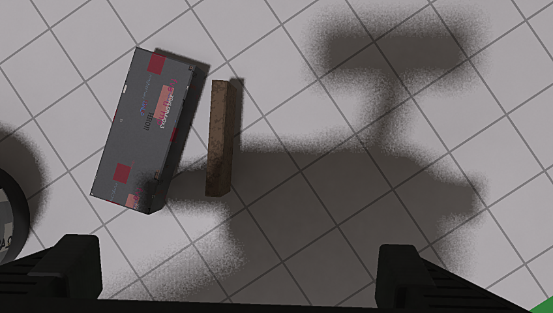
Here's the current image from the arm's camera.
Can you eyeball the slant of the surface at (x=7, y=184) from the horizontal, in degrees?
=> 90
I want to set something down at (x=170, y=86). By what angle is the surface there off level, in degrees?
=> 0
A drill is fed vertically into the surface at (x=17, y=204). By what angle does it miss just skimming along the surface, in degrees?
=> 0
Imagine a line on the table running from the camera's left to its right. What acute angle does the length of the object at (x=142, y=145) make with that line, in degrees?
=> 72
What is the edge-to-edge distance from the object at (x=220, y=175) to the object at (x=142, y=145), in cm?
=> 1.1
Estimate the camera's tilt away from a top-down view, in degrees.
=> 3
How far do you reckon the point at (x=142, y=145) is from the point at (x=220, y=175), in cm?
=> 4.0
